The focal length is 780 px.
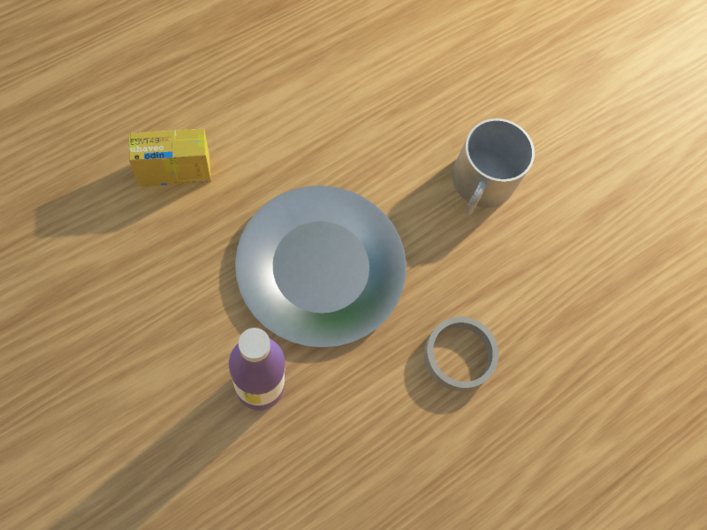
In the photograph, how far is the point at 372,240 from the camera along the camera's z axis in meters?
1.030

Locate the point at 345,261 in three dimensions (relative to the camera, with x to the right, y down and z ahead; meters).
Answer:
(-0.010, -0.004, 1.022)

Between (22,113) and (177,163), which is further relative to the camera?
(22,113)

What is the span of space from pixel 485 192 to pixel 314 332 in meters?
0.292

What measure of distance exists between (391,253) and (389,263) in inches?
0.59

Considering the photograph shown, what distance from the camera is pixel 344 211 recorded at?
40.89 inches

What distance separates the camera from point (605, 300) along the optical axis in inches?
41.01

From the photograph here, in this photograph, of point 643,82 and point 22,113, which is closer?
point 22,113

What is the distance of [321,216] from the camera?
1038mm

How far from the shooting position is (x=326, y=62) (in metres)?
1.124

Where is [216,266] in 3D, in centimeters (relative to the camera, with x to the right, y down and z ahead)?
(-17.7, 0.2, 100.9)

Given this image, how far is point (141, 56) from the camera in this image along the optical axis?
3.609ft

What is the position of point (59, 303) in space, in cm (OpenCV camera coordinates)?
(-36.9, 4.8, 97.4)

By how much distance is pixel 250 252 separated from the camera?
39.60 inches

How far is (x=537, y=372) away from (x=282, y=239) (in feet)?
1.226

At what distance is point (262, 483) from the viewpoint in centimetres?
92.5

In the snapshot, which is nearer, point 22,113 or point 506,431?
point 506,431

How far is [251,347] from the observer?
74.4 centimetres

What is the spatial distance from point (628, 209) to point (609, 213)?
30 millimetres

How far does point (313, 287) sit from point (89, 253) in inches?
11.45

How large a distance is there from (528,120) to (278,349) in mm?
535

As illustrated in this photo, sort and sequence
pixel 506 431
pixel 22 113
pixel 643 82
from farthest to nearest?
1. pixel 643 82
2. pixel 22 113
3. pixel 506 431

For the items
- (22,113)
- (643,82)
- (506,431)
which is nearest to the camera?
(506,431)
